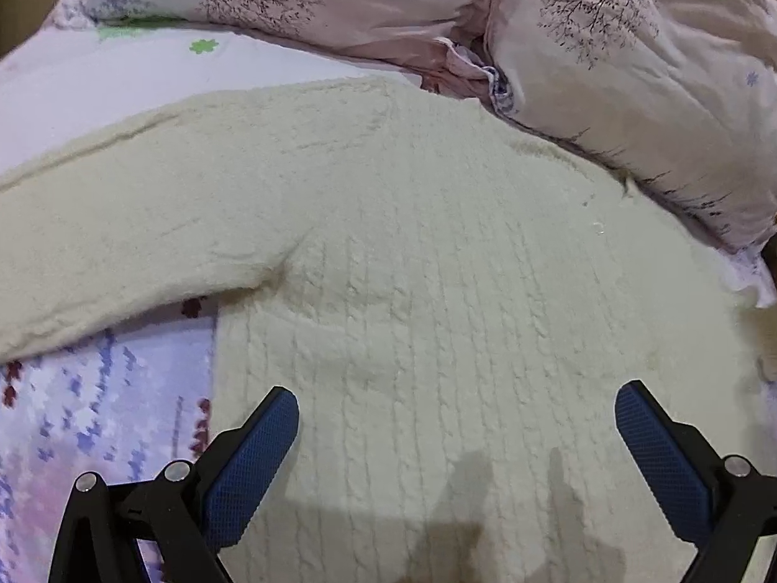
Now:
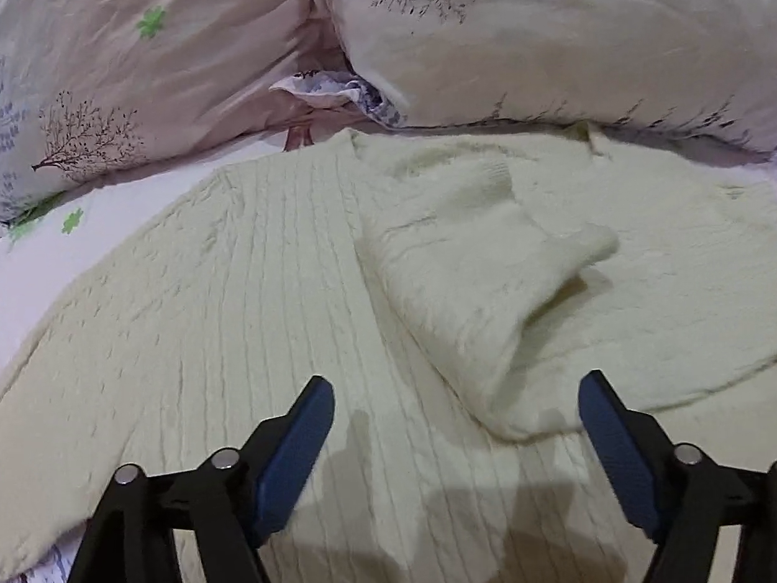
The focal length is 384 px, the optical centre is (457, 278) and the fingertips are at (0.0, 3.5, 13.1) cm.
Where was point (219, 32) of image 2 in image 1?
out of view
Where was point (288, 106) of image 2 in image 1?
[431, 58]
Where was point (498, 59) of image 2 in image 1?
[599, 104]
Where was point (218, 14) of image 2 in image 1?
out of view
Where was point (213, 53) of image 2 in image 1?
out of view
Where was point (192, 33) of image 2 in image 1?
out of view
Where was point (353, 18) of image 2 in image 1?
[518, 25]
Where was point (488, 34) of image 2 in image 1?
[602, 85]
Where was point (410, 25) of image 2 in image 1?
[556, 53]
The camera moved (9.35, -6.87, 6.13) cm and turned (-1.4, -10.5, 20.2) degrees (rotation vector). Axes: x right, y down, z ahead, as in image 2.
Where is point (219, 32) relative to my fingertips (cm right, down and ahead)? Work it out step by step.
In image 1: out of view, so can't triangulate
Depth: about 18.2 cm
Right of the camera: about -16.2 cm
Down from the camera: about -16.7 cm
From the fingertips = (right, down, depth) - fingertips = (-16.2, -16.7, 18.2) - (0.0, 3.5, 13.1) = (-16.2, -20.2, 5.1) cm
Would the fingertips close on that exact spot? no
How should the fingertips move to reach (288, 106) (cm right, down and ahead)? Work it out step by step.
In image 1: (431, 58)
Lens distortion: too large to triangulate
Depth: about 25.3 cm
Right of the camera: about -13.0 cm
Down from the camera: about -13.2 cm
From the fingertips = (right, down, depth) - fingertips = (-13.0, -13.2, 25.3) - (0.0, 3.5, 13.1) = (-13.0, -16.7, 12.2) cm
Would the fingertips close on that exact spot? no
